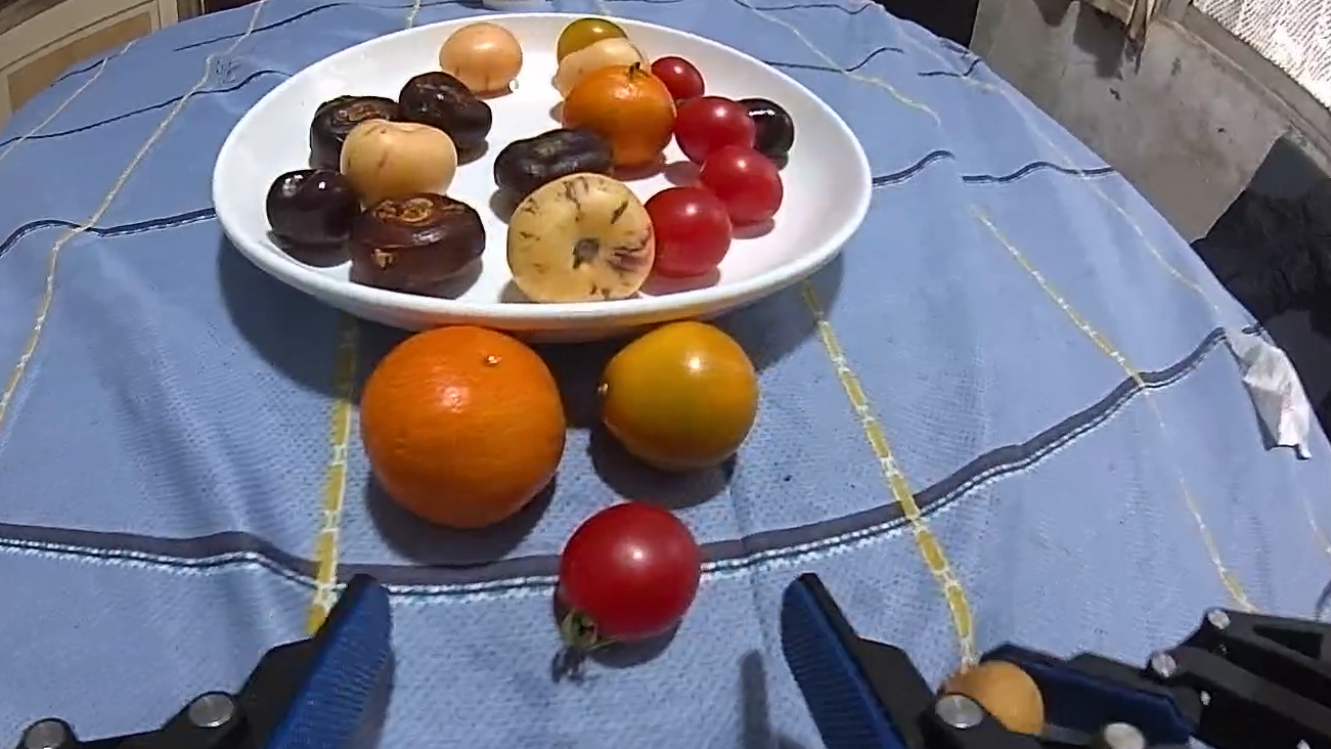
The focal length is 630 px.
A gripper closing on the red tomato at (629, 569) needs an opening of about 3 cm.
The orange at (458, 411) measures 4 cm across.
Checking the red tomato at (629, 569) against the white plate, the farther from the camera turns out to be the white plate.
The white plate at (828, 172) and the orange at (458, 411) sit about 19 cm from each other.
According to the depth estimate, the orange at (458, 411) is 13 cm from the camera.
